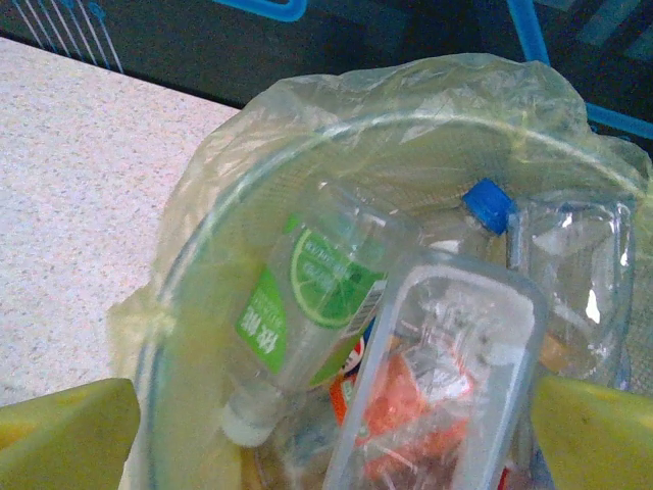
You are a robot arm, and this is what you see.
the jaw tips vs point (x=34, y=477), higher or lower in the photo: Higher.
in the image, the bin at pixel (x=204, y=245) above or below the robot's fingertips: Above.
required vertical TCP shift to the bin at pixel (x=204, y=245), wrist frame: 0.6 centimeters up.
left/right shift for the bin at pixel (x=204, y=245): 4.9 centimeters left.
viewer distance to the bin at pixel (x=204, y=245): 15.2 centimeters.
